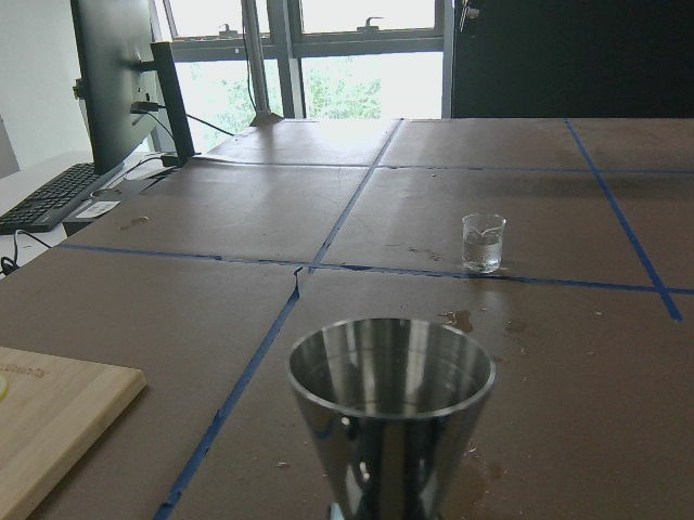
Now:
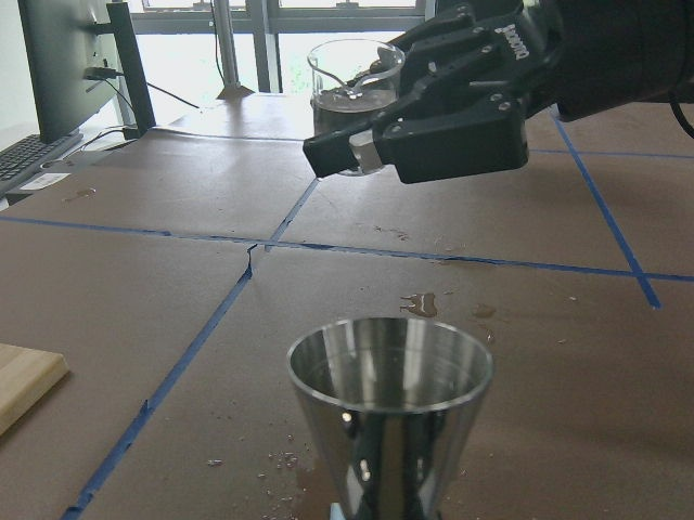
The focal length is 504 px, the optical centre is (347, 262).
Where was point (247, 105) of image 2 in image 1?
[279, 132]
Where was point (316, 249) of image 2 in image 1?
[356, 270]
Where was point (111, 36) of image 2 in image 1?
[153, 72]
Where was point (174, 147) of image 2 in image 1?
[215, 175]
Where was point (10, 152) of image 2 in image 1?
[58, 181]
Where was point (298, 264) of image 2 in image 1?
[341, 285]
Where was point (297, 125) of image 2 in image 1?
[327, 150]
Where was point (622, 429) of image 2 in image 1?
[648, 433]
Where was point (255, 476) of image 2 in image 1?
[320, 475]
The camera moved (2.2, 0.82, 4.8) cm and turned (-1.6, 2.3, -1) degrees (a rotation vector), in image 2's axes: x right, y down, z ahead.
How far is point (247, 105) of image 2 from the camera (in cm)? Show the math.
Same point in image 1: (279, 132)
Lens distortion: small
Without the rotation = (279, 132) rotated by (1.6, -2.3, 1) degrees = (260, 115)
Disparity in x = 260 - 247 = 13 px
Pixels from centre = 260 - 347 = -87 px
Depth = (focal length × move right - pixels from centre × move ahead) / disparity = (504 × 2.2 - (-87) × 4.8) / 13 = (1108.8 - (-417.6)) / 13 = 1526.4 / 13 = 117.4 cm
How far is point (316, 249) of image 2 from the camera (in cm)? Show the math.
Same point in image 1: (356, 270)
Lens distortion: small
Without the rotation = (356, 270) rotated by (1.6, -2.3, 1) degrees = (336, 256)
Disparity in x = 336 - 316 = 20 px
Pixels from centre = 336 - 347 = -11 px
Depth = (focal length × move right - pixels from centre × move ahead) / disparity = (504 × 2.2 - (-11) × 4.8) / 20 = (1108.8 - (-52.8)) / 20 = 1161.6 / 20 = 58.1 cm
